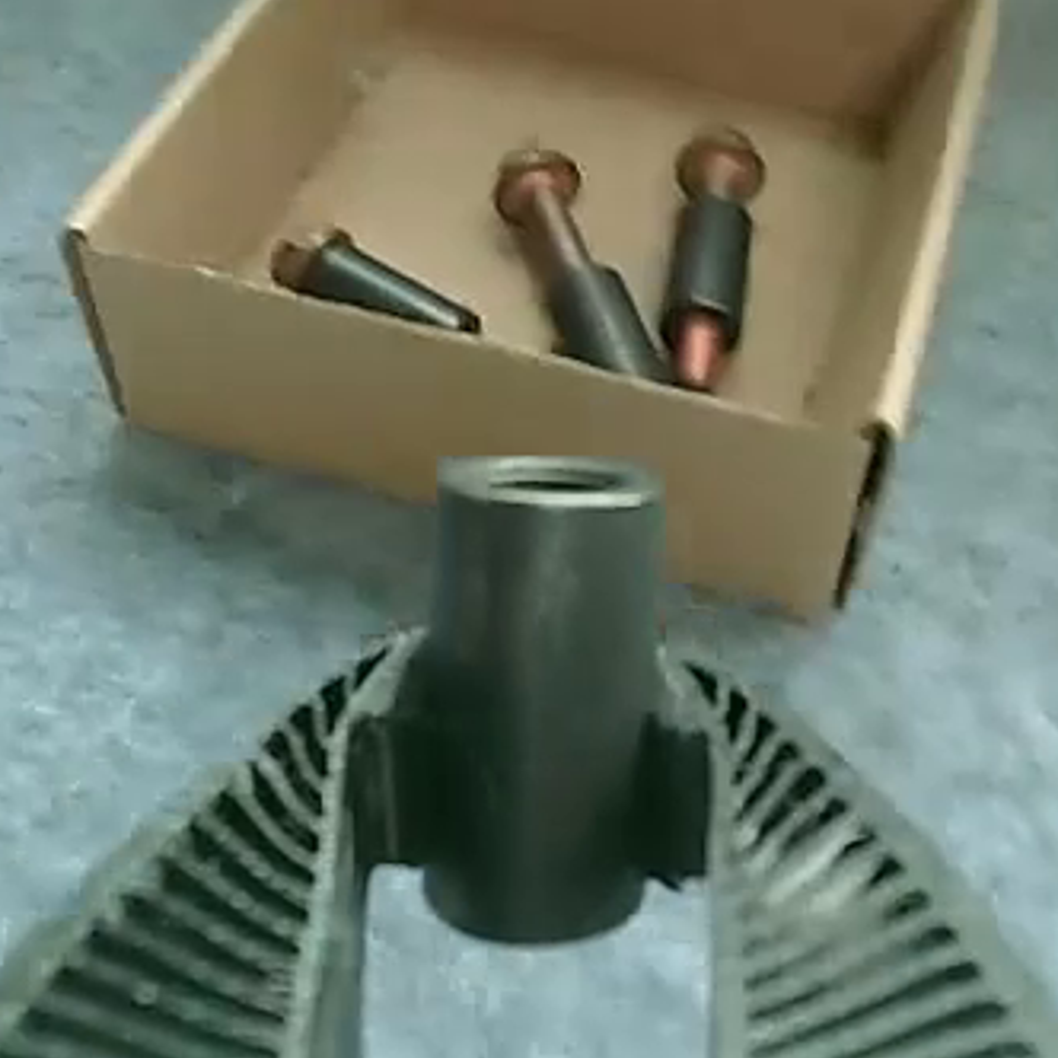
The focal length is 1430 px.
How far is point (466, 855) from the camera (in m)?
0.110
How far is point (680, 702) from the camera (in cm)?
11.4
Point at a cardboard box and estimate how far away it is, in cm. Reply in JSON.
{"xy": [466, 7], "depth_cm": 37.0}
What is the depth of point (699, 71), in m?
0.363
